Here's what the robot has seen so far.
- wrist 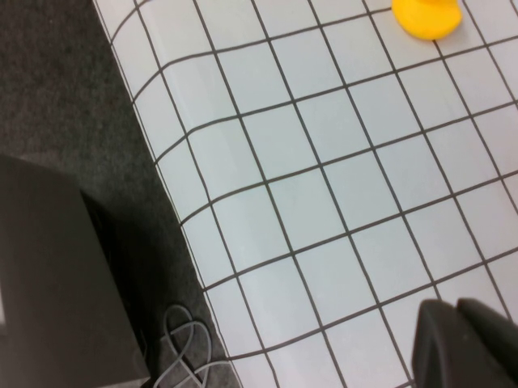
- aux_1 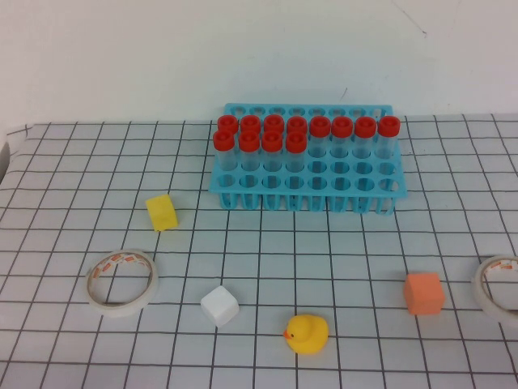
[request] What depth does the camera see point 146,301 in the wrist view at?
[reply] 784 millimetres
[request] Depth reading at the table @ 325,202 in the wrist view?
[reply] 329 millimetres
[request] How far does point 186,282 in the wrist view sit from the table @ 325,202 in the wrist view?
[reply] 513 millimetres
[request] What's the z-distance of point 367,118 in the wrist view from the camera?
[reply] 348 millimetres
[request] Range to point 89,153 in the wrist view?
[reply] 828 millimetres
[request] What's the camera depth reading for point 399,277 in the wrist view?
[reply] 326 millimetres
